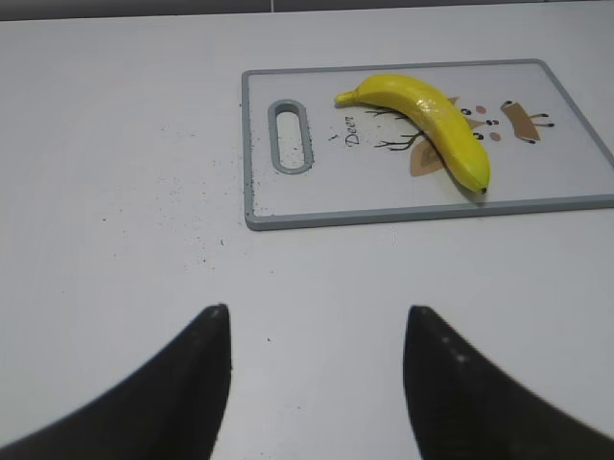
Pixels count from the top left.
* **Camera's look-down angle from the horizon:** 53 degrees
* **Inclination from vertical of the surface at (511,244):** 90 degrees
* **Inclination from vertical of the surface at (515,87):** 89 degrees
